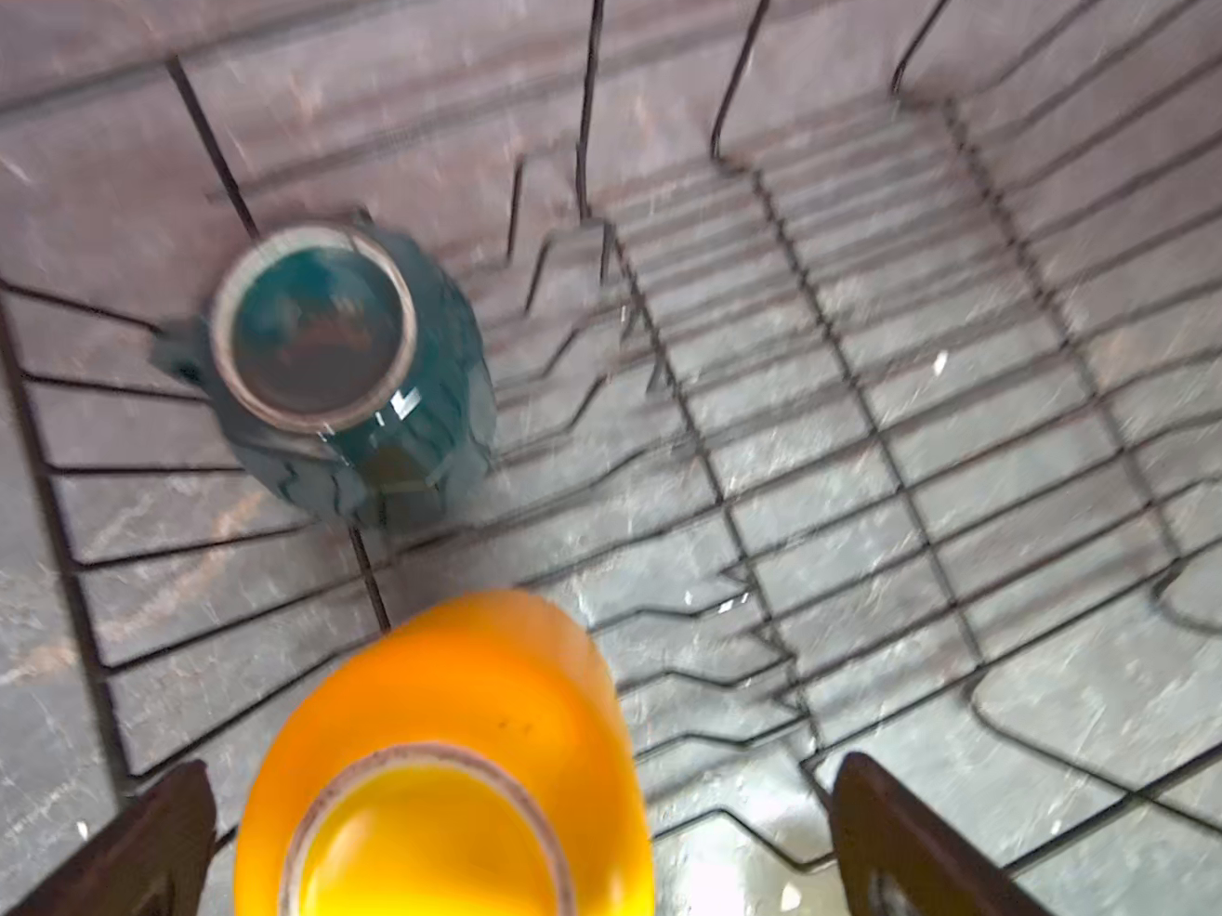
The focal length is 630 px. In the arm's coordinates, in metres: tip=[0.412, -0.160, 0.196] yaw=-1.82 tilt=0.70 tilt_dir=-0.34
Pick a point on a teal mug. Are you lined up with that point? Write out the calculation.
Teal mug: pixel (339, 367)
Going straight down, the gripper lands at: (516, 763)
Gap right in the image ≈ -0.040 m
Gap up in the image ≈ 0.075 m
Image right, in the arm's axes = (cos(yaw), sin(yaw)) = (cos(-1.82), sin(-1.82)) = (-0.247, -0.969)
Image up, in the arm's axes = (-sin(yaw), cos(yaw)) = (0.969, -0.247)
Move = gap right * image right + gap up * image up = -0.040 * (-0.247, -0.969) + 0.075 * (0.969, -0.247) = (0.083, 0.020) m
Goal = tip + move = (0.412, -0.160) + (0.083, 0.020) = (0.495, -0.140) m
Distance to move = sqrt(0.083^2 + 0.020^2) = 0.085 m
Lined up (within 0.02 m)? 0.085 >= 0.02, so no
